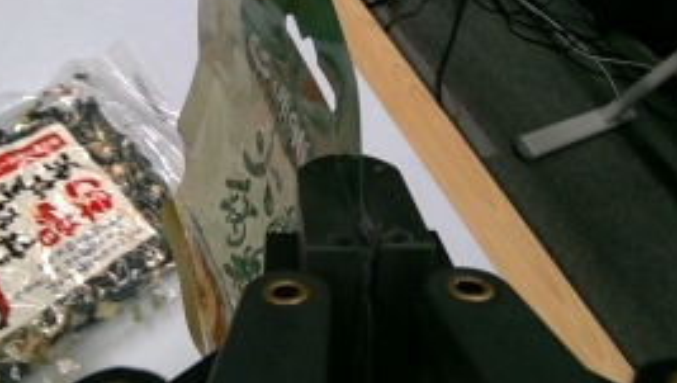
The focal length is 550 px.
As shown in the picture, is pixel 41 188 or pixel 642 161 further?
pixel 642 161

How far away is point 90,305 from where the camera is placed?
11.76 inches

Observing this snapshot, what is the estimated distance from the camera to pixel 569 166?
1586 mm

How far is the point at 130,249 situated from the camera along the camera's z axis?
0.321m

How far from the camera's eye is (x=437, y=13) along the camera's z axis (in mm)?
1701

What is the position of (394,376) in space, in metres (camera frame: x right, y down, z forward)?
(0.008, 0.027, 0.084)

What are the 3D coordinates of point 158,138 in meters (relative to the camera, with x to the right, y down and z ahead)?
(-0.122, -0.036, 0.365)

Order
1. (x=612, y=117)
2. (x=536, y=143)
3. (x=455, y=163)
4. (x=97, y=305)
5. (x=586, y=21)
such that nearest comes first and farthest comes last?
(x=97, y=305) → (x=455, y=163) → (x=536, y=143) → (x=612, y=117) → (x=586, y=21)

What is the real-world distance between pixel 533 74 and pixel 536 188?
1.406 ft

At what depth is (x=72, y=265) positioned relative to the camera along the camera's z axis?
11.92 inches

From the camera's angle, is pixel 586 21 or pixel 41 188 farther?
pixel 586 21

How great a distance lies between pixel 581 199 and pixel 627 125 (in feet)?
1.344

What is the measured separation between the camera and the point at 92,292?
0.302m

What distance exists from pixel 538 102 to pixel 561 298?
132.0 cm

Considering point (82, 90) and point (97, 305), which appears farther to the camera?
point (82, 90)

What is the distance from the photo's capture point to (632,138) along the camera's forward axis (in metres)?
1.754

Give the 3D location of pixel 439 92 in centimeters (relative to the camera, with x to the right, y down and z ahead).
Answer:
(27.5, -27.3, 152.5)

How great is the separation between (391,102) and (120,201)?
0.848ft

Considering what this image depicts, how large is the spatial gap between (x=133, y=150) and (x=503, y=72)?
150.5 cm

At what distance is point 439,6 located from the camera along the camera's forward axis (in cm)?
172.4

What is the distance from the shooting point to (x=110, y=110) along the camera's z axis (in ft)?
1.184

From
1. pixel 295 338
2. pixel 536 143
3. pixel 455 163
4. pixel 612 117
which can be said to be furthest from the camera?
pixel 612 117

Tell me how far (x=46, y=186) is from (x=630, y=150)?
175.6 centimetres
